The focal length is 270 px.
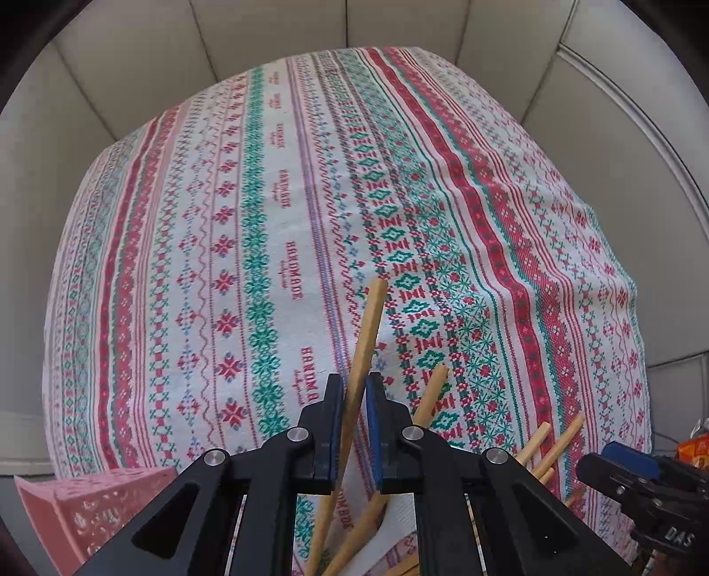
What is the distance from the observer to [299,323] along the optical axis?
0.521 feet

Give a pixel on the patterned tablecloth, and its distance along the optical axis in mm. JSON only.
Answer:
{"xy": [266, 221], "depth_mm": 180}

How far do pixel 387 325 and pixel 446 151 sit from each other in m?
0.164

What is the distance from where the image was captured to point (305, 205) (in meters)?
0.182

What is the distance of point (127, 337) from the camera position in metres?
0.154

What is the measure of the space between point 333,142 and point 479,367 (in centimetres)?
20.5

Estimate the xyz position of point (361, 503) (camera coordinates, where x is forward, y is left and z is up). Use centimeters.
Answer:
(12.6, -0.3, -10.8)

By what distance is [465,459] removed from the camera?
0.070 metres

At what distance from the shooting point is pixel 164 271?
16.9 cm

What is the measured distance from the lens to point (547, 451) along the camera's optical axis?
13.0 cm

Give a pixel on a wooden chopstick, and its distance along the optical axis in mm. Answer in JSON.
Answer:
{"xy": [368, 336], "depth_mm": 125}

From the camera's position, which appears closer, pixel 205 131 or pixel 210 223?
pixel 210 223

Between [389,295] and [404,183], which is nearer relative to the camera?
[389,295]

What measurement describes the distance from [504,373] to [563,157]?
703mm

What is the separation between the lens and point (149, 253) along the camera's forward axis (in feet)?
0.568

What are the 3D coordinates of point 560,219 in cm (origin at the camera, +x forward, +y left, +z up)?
(18.3, -18.1, 8.1)

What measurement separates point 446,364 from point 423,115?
23.3 centimetres

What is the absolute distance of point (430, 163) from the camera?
19.1cm

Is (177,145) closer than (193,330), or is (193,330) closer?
(193,330)

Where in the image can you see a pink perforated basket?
(88, 509)
